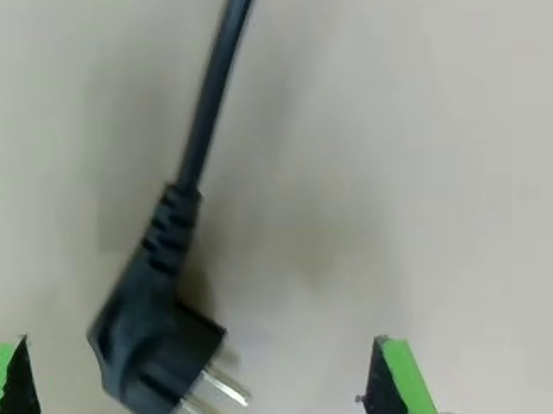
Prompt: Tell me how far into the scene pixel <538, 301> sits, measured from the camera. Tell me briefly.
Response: Depth: 21.5 cm.

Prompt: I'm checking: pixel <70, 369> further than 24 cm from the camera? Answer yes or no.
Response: No

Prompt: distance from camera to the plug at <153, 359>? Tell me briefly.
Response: 16.2 cm.

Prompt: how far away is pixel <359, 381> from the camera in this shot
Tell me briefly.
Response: I'd say 20.7 cm.

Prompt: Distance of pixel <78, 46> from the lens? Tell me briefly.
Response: 16.7 cm from the camera.

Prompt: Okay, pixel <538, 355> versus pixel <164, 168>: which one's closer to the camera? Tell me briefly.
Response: The closer one is pixel <164, 168>.

